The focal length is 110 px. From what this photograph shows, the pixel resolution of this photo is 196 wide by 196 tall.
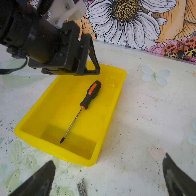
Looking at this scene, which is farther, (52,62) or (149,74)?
(149,74)

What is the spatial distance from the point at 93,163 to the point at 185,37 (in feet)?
1.662

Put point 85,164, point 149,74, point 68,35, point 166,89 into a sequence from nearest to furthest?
point 68,35
point 85,164
point 166,89
point 149,74

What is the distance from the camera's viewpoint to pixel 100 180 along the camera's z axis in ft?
0.760

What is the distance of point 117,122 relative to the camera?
300mm

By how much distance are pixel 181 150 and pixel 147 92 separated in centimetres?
17.6

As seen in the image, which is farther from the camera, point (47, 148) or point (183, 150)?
point (183, 150)

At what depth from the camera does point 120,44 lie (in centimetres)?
53.6

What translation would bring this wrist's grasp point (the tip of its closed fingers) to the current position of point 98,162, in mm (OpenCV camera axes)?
(-5, 86, 159)

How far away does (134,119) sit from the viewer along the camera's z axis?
0.298 metres

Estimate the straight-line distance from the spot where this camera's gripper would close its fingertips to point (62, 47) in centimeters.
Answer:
15.7

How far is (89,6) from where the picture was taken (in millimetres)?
484

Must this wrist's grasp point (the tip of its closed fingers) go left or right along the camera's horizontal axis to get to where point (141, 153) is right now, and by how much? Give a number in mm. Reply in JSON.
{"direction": "right", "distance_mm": 97}

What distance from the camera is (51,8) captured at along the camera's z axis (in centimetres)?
16.5

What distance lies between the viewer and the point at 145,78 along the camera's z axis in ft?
1.245

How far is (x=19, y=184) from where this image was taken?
0.248 metres

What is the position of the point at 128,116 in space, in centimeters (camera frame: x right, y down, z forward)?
(8.9, 5.0, 30.6)

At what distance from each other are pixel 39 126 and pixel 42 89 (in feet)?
0.516

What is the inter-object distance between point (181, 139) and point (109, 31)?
0.496 meters

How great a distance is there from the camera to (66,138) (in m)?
0.287

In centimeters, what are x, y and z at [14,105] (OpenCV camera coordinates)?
(-25.8, 2.2, 37.2)

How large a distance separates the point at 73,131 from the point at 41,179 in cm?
22.2

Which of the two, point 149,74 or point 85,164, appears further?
point 149,74

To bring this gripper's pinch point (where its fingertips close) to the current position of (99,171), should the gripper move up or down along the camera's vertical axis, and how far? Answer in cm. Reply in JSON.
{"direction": "down", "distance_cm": 10.0}

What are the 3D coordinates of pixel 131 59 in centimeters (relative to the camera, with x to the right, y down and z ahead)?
(13.9, -15.0, 44.6)

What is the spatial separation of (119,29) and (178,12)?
22.0cm

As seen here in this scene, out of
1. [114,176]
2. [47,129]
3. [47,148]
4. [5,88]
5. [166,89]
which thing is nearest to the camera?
[47,148]
